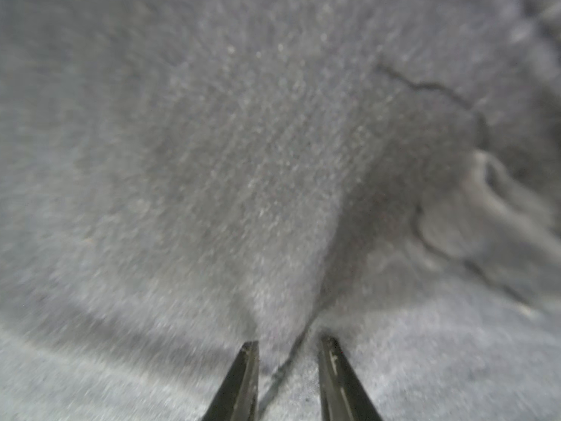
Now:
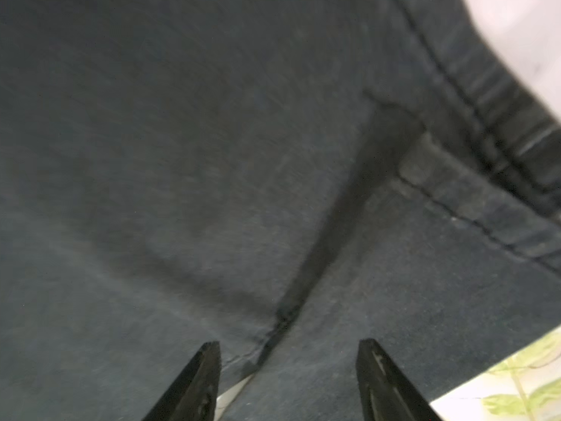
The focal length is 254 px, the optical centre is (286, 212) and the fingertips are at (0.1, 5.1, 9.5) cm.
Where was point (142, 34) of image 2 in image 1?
out of view
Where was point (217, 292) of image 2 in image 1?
[181, 353]
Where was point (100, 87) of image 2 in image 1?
out of view
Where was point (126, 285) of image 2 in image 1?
[57, 355]
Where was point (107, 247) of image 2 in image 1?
[19, 313]
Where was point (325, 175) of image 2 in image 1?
[317, 204]
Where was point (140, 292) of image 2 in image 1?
[77, 362]
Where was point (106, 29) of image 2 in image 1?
out of view
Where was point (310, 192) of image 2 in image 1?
[294, 228]
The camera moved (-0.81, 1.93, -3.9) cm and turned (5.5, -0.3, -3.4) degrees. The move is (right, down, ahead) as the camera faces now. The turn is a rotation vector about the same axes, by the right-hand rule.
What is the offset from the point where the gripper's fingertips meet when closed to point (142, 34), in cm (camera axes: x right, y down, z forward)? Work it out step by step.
Same point in image 1: out of view, so can't triangulate
Estimated depth ≈ 8.9 cm
Right of the camera ≈ -5.1 cm
Down from the camera ≈ -5.9 cm
From the fingertips = (right, down, depth) - fingertips = (-5.1, -5.9, 8.9) - (0.1, 5.1, 9.5) = (-5.2, -11.0, -0.6) cm
Is that point where the fingertips would close? no
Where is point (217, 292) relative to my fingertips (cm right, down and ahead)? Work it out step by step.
Same point in image 1: (181, 353)
Lens distortion: small
Corrected for the turn = (181, 353) rotated by (-5.5, 0.3, 3.4) degrees = (167, 379)
Parallax in y = 379 - 292 = 87 px
Pixels from centre = 379 - 212 = 167 px
Depth = (focal length × move down - pixels from centre × move ahead) / parallax = (254 × 1.93 - 167 × (-3.9)) / 87 = (490.22 - (-651.3)) / 87 = 1141.52 / 87 = 13.1 cm
Right of the camera ≈ -3.5 cm
Down from the camera ≈ 3.8 cm
From the fingertips = (right, down, depth) - fingertips = (-3.5, 3.8, 13.1) - (0.1, 5.1, 9.5) = (-3.6, -1.3, 3.6) cm
Is that point where the fingertips would close? no
